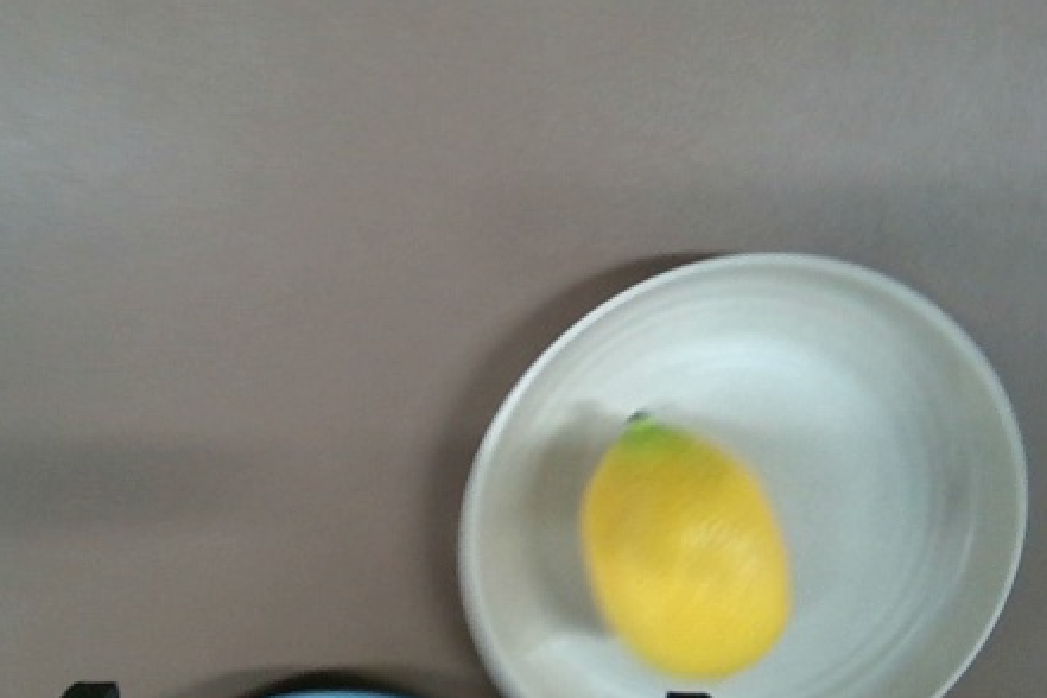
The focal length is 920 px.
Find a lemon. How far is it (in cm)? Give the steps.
Position in the image: (687, 549)
Edge pixels: (583, 505), (789, 608)
Span in the image = √((789 - 583)² + (608 - 505)²) = 230 px
Real span ≈ 7.1 cm
Depth = focal length · real span / span in the image = 920 · 7.1 / 230 = 28.4 cm
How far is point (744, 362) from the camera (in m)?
0.324
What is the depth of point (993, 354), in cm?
33.6
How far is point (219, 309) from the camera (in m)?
0.320
